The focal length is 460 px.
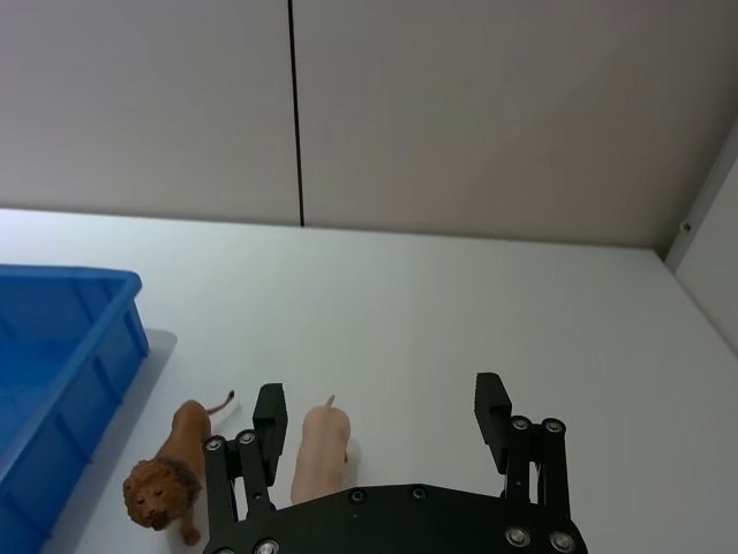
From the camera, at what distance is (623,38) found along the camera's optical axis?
0.40m

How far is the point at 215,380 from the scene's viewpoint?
357 mm

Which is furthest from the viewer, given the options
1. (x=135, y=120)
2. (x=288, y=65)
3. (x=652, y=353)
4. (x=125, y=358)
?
(x=135, y=120)

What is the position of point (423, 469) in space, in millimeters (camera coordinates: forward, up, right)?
(303, -128, 38)

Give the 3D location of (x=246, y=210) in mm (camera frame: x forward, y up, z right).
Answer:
(543, 80, -145)

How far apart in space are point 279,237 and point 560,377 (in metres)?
0.33

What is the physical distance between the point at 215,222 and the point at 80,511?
35.1cm

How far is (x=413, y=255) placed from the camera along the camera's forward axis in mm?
503

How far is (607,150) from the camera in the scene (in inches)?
18.34

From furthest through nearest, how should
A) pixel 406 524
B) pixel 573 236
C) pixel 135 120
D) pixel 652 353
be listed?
pixel 573 236
pixel 135 120
pixel 652 353
pixel 406 524

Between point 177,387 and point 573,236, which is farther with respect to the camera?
point 573,236

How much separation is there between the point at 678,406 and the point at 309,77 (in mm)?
433

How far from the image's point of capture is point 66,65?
0.46 metres

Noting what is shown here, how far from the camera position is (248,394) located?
34.8 centimetres

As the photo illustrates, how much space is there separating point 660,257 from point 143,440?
0.56m

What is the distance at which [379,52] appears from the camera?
0.43 meters

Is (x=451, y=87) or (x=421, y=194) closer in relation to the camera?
(x=451, y=87)

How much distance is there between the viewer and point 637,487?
0.969ft

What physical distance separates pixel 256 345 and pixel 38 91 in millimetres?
368

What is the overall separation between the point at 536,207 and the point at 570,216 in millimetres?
41

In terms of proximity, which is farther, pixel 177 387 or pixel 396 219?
pixel 396 219

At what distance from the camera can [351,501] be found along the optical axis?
111mm

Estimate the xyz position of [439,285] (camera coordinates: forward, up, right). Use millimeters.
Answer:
(461, -8, 73)
